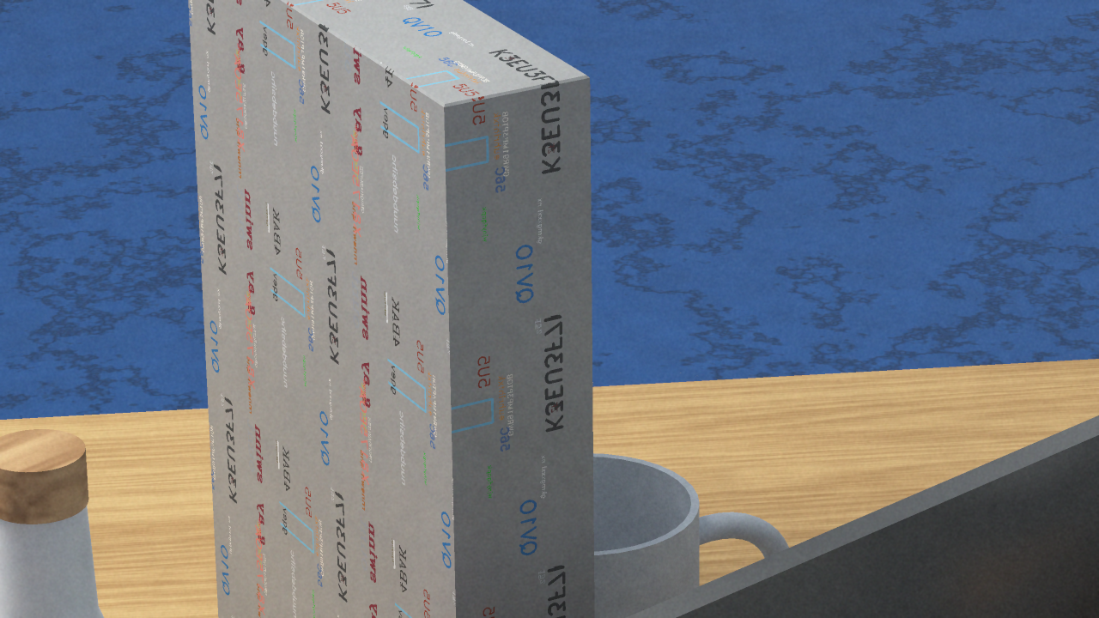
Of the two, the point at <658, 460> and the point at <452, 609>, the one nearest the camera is the point at <452, 609>.
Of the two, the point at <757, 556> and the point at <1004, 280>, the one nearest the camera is the point at <757, 556>.
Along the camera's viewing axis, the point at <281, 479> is one hundred fifty-four centimetres out.
